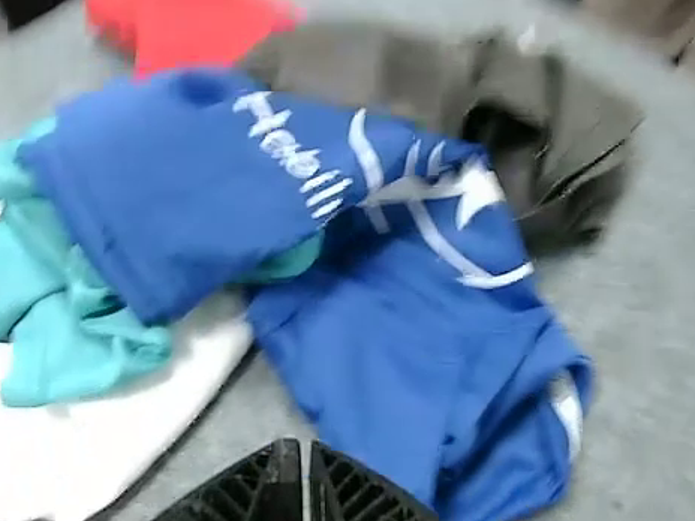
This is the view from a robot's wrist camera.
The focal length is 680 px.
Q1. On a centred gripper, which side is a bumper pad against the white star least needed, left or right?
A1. Left

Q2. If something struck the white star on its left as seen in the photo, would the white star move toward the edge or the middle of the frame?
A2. The edge

